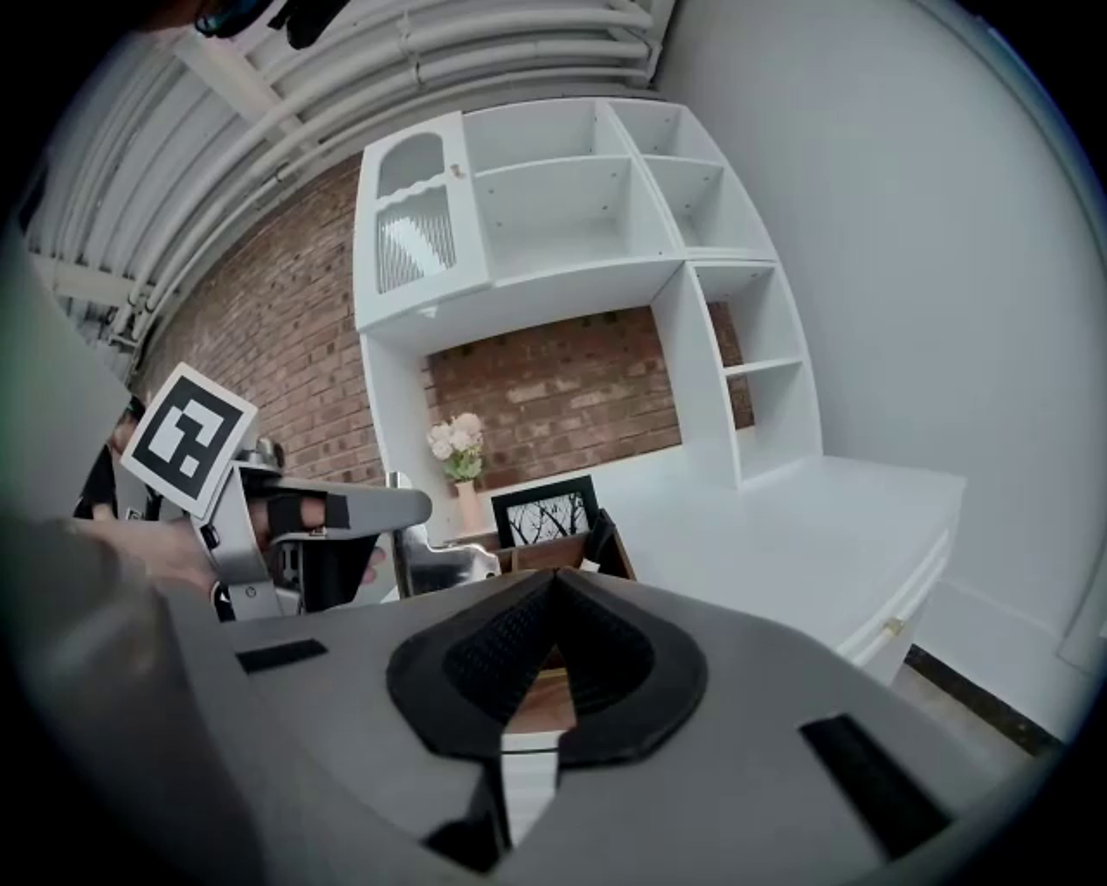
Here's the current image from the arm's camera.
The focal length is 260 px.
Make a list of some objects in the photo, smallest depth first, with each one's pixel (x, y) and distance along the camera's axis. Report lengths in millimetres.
- wooden box: [569, 551]; 236 mm
- black picture frame: [509, 535]; 273 mm
- white flower bouquet: [457, 443]; 547 mm
- pink flower vase: [467, 499]; 644 mm

